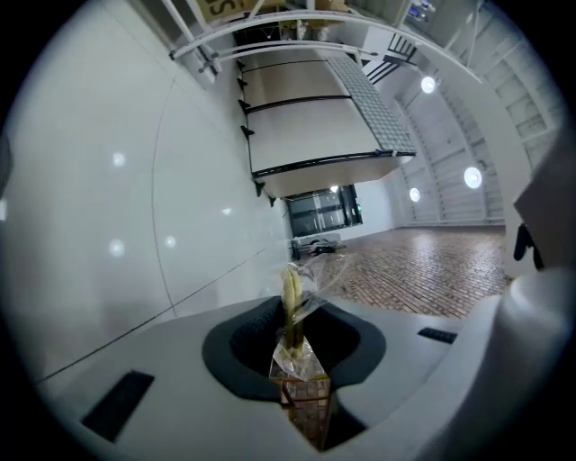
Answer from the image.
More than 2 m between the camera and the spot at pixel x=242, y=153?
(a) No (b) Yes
a
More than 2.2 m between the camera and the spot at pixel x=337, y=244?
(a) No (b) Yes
b
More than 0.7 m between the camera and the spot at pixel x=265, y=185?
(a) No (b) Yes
b
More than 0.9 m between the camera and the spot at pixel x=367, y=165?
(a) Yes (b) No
a
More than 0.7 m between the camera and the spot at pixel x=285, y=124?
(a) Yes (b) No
a
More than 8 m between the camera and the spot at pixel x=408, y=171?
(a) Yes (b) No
b
